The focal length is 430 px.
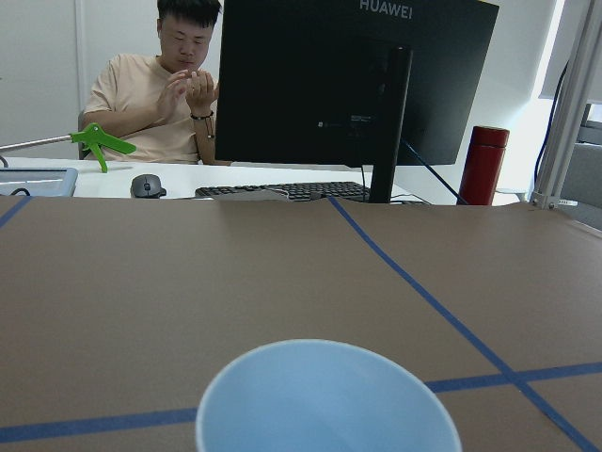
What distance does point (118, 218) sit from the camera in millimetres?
506

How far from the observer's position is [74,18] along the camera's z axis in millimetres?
1960

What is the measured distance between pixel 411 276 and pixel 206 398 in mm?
336

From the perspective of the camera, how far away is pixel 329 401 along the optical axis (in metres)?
0.167

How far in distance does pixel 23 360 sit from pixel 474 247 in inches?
18.69

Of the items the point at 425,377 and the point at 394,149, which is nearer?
the point at 425,377

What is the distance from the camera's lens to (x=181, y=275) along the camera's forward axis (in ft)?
1.271

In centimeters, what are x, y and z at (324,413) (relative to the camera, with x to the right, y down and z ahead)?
(0.9, 7.3, 16.8)

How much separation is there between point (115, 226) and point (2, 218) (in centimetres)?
11.9

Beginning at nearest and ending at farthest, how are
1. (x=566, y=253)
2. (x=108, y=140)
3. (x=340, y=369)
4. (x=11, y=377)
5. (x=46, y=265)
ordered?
(x=340, y=369)
(x=11, y=377)
(x=46, y=265)
(x=566, y=253)
(x=108, y=140)

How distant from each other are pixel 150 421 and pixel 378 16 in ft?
2.259

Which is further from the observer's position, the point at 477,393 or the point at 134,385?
the point at 477,393

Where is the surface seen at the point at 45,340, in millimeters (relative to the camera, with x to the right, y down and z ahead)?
(-167, 76, 282)

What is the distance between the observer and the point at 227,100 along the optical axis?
2.200ft

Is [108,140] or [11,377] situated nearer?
[11,377]

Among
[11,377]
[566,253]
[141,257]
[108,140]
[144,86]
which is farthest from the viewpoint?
[144,86]

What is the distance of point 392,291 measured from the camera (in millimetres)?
400

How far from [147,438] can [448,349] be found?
0.212 m

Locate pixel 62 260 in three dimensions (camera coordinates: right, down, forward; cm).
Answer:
(-21.6, 3.2, 39.2)

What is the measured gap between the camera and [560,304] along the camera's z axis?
16.18 inches

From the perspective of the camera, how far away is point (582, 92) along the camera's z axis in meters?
0.668

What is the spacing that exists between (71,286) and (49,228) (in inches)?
5.64

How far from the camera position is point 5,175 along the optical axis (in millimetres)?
867
